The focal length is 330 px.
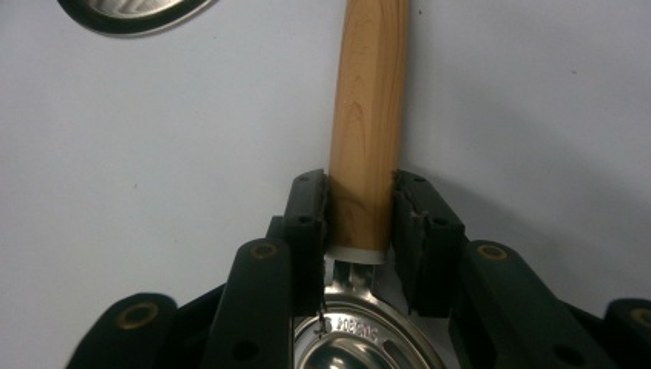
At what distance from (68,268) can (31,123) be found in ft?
0.257

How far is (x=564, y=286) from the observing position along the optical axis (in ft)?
0.312

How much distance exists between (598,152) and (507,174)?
2.4cm

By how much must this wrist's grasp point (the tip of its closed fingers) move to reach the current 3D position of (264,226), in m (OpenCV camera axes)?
(-0.031, 0.009, 0.012)

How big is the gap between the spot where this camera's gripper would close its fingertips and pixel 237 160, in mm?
49

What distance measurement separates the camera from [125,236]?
0.144 metres

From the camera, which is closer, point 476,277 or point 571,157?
point 476,277

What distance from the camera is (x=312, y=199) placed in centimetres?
8.5

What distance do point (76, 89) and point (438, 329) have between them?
188mm

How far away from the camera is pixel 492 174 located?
10.3 centimetres

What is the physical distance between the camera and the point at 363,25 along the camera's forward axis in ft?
0.289

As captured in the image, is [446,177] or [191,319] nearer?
[191,319]

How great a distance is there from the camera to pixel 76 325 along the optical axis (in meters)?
0.148

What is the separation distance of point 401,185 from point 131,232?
0.119m

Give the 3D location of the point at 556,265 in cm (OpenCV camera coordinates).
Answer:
(6.7, 2.4, 9.6)

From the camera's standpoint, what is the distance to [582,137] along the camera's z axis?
97 mm

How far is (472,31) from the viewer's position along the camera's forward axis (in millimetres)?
109

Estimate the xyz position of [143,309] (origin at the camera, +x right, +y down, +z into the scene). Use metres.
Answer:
(-0.032, 0.022, 0.058)

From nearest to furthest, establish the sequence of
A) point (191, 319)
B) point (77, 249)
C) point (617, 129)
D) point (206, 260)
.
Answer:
point (191, 319) → point (617, 129) → point (206, 260) → point (77, 249)

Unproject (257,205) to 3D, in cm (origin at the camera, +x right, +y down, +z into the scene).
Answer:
(-2.6, 0.8, 12.6)

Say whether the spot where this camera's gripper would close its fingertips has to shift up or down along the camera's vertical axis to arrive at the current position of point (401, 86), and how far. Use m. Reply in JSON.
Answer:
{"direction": "up", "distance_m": 0.033}

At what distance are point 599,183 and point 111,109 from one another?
0.190m

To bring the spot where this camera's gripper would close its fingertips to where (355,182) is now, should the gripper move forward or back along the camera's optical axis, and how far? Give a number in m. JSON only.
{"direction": "back", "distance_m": 0.023}

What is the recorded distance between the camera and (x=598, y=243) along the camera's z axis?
94 mm

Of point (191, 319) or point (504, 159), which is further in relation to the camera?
point (504, 159)

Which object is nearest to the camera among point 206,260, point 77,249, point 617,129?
point 617,129

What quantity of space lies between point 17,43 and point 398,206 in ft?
0.721
